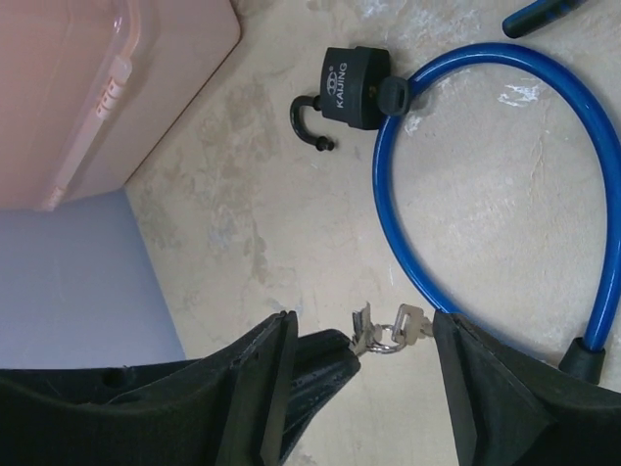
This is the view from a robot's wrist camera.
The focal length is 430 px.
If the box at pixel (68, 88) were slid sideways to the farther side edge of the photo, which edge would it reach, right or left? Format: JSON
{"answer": "right"}

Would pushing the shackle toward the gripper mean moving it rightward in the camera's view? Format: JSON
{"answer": "yes"}

